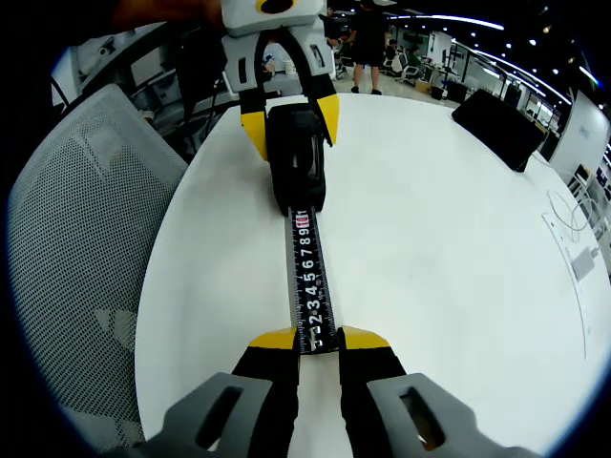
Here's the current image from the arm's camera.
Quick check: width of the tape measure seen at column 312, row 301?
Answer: 23 mm
